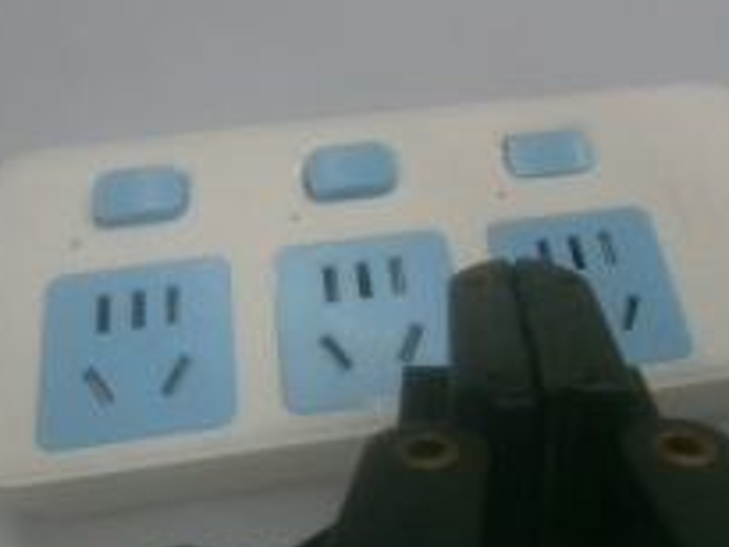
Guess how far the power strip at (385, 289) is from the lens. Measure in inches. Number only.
5.9
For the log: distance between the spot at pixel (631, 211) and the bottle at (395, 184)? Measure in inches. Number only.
No bottle in view.
